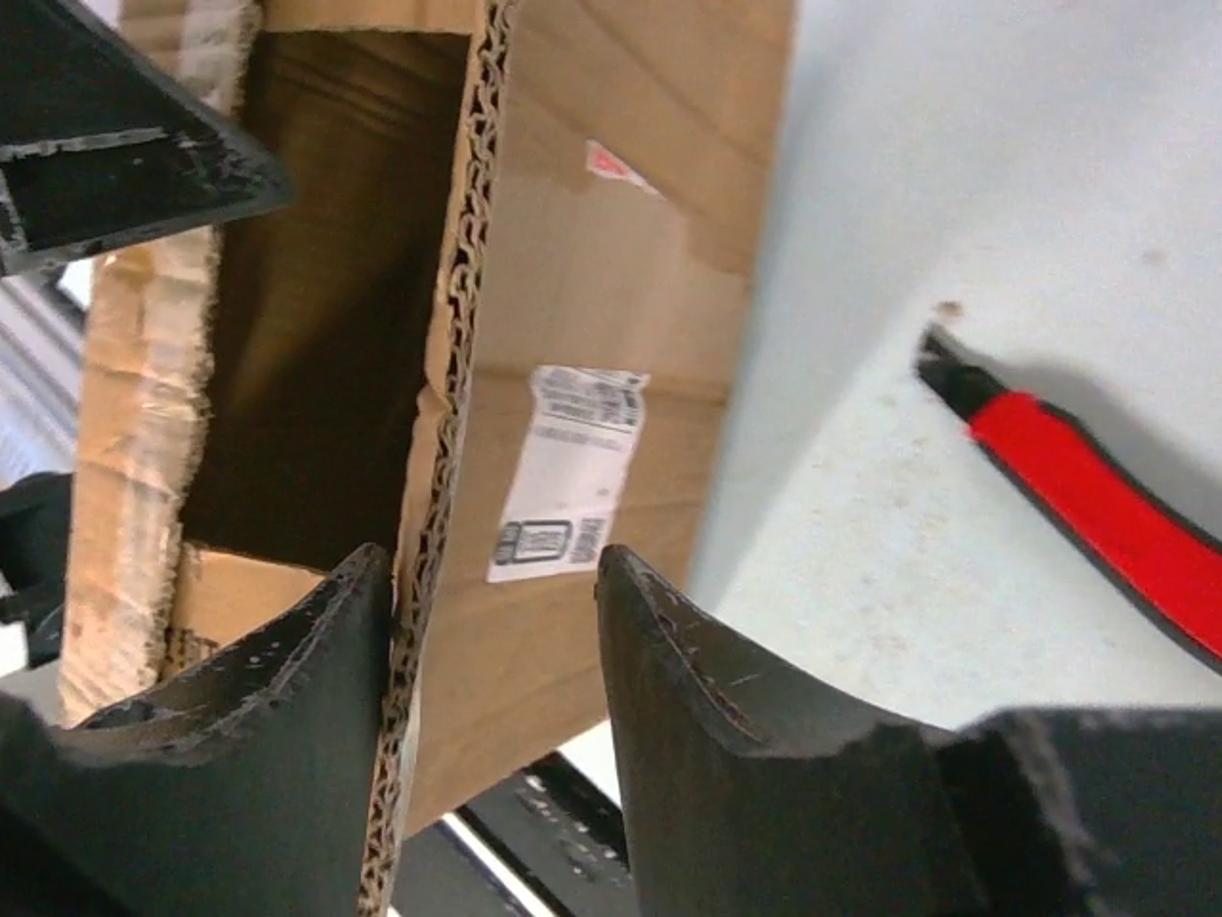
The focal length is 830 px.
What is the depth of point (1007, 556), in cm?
32.6
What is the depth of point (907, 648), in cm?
34.2
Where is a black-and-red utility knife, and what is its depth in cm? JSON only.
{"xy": [1207, 593], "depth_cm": 28.3}
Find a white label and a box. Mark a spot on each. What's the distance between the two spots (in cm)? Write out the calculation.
White label: at (583, 434), depth ≈ 22.7 cm
Box: at (487, 297), depth ≈ 17.4 cm
Offset in the image plane ≈ 3.7 cm
Depth offset = 22.7 − 17.4 = 5.3 cm
Total distance = √(offset in the image plane² + depth offset²) = √(3.7² + 5.3²) = 6.5 cm
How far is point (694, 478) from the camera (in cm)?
30.8
